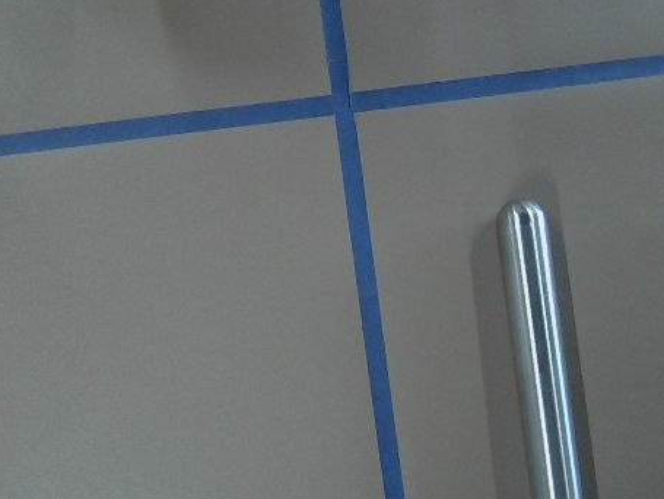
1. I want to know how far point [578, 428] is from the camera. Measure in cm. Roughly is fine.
34 cm
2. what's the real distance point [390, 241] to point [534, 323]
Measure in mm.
80 mm
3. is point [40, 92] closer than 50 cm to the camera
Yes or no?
Yes
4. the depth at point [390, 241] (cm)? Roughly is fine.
34 cm
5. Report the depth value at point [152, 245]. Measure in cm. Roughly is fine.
34 cm
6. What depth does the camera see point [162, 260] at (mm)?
336 mm
